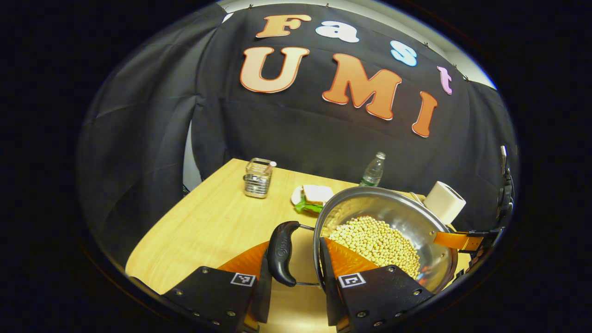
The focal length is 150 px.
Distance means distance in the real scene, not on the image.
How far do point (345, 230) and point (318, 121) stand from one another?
56.6 cm

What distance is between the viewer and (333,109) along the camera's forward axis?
613mm

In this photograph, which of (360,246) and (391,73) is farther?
(391,73)

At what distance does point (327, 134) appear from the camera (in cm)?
67.3

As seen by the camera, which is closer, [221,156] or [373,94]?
[373,94]

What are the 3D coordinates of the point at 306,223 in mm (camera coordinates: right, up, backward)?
(29, -174, -395)

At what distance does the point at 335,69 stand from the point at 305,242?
29.76 inches

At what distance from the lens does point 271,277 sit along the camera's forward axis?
0.078m

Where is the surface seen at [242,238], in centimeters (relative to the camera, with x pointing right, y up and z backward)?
(-12.5, -18.0, -28.9)

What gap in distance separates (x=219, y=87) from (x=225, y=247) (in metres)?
0.810

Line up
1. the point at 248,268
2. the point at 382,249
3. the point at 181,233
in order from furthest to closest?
the point at 181,233 → the point at 382,249 → the point at 248,268

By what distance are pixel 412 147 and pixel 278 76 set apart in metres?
0.788

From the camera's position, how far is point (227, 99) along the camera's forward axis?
0.629 m

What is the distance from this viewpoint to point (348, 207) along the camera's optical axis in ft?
0.759

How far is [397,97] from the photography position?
0.528 m

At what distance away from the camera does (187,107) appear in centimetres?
52.2

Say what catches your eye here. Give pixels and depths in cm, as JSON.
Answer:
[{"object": "black handle", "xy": [282, 252], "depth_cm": 10.1}, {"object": "pot", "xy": [388, 231], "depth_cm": 22.0}]

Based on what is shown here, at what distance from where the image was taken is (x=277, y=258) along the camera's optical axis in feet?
0.310
